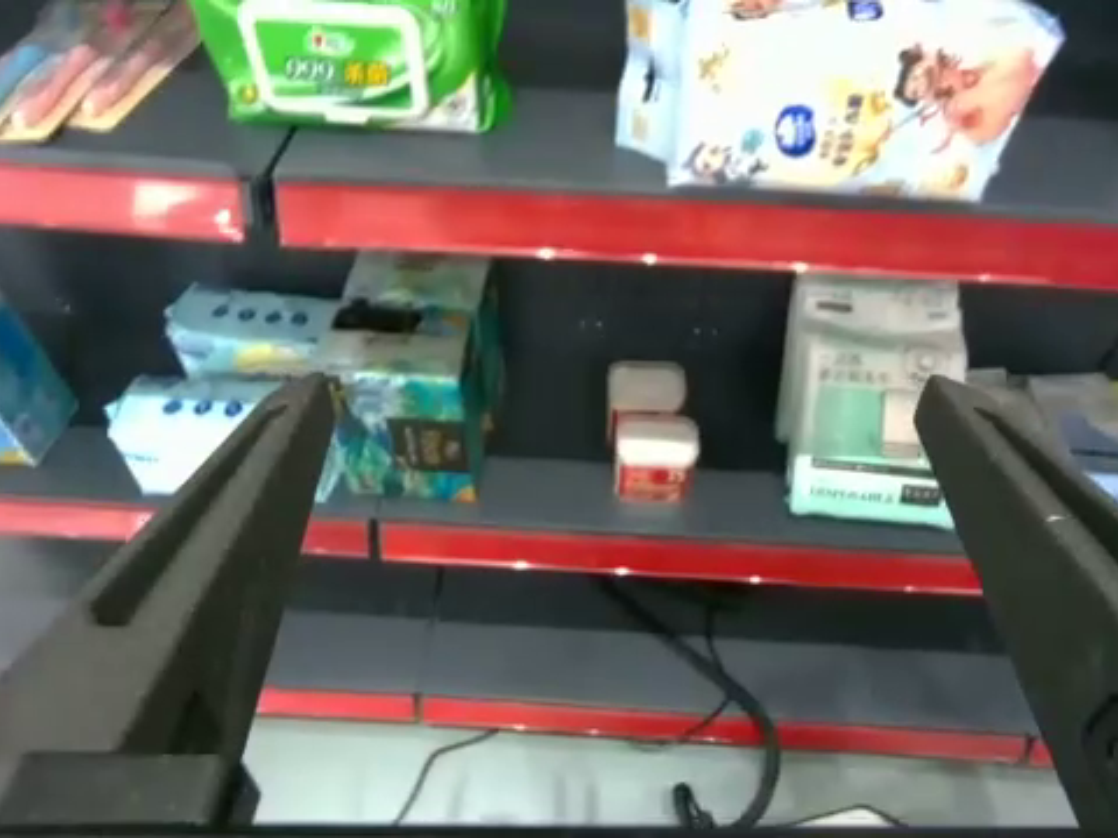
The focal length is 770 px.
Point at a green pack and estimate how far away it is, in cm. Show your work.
Location: (364, 61)
Edge pixels: (217, 66), (494, 66)
Apparent size = 494 - 217 = 277 px
True size ≈ 18.2 cm
Distance from the camera = focal length × true size / apparent size = 770 × 18.2 / 277 = 50.6 cm
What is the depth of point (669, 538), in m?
0.780
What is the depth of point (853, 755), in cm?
109.0
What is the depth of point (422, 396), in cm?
67.5
